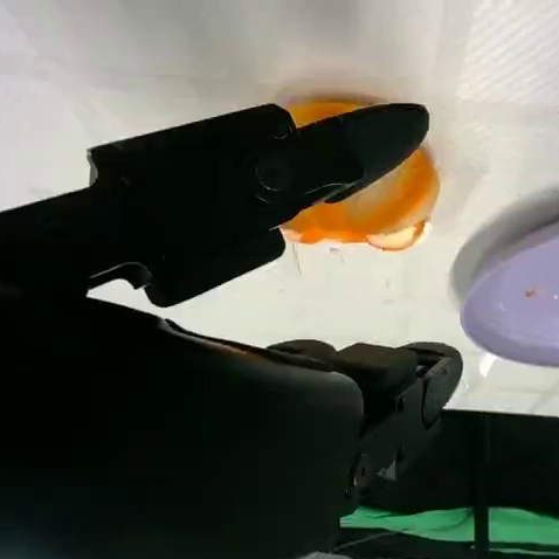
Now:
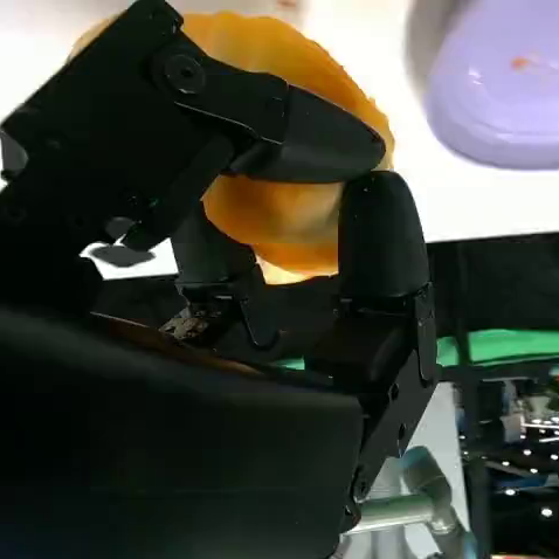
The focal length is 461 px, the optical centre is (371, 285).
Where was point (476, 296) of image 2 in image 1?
[499, 470]
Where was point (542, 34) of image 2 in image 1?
[544, 279]
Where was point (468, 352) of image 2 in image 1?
[486, 530]
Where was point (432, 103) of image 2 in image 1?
[464, 312]
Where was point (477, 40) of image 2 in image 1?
[499, 278]
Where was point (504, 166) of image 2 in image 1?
[519, 360]
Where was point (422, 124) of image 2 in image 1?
[458, 320]
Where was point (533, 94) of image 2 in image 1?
[542, 313]
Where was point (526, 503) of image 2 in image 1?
out of view
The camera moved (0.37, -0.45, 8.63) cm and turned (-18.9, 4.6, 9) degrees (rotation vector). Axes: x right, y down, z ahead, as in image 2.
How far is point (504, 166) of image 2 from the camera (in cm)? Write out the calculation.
Same point in image 1: (519, 360)
Lens distortion: small
Without the rotation = (519, 360) rotated by (18.9, -4.6, -9) degrees = (478, 186)
Disparity in x = 478 - 504 = -26 px
Pixels from centre = 478 - 371 = 107 px
Depth = (focal length * move right - pixels from centre * move ahead) / disparity = (461 * 0.37 - 107 * 8.63) / (-26) = (170.57 - 923.41) / (-26) = -752.84 / (-26) = 29.0 cm
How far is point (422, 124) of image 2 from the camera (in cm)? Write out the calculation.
Same point in image 1: (458, 320)
Lens distortion: small
Without the rotation = (458, 320) rotated by (18.9, -4.6, -9) degrees = (415, 155)
Disparity in y = 155 - 124 = 31 px
Pixels from centre = 155 - 285 = -130 px
Depth = (focal length * move down - pixels from centre * move ahead) / disparity = (461 * (-0.45) - (-130) * 8.63) / 31 = (-207.45 - (-1121.9)) / 31 = 914.45 / 31 = 29.5 cm
